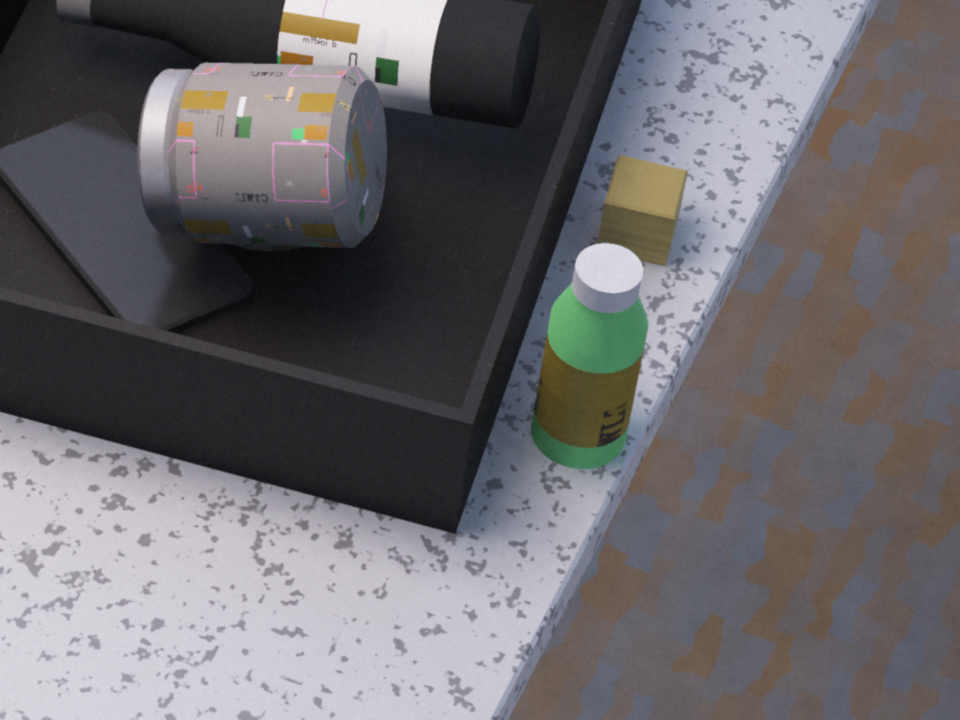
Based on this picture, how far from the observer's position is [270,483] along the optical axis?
1660 mm

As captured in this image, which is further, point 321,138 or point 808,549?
point 808,549

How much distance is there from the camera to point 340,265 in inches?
69.00

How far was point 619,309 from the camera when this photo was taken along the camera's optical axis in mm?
1619

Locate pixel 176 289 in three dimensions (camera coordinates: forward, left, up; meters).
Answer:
(1.720, 0.142, 0.033)

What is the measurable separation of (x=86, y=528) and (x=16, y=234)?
7.11 inches

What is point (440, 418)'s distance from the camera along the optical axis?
5.248 feet

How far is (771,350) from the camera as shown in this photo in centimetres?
304.3

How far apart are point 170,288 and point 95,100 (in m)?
0.138

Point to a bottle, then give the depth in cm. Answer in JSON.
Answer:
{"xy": [591, 360], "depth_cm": 163.2}

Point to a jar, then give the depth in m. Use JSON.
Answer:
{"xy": [263, 154], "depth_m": 1.644}

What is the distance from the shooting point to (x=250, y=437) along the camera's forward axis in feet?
5.384

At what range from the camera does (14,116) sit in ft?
5.897

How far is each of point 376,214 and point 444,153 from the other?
0.407 ft

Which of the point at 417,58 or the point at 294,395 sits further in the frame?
the point at 417,58

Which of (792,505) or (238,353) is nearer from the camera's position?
(238,353)

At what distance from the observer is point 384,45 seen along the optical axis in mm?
1743

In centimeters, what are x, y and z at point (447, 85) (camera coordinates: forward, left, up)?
(174.2, 1.5, 13.0)

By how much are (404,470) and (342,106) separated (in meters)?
0.165
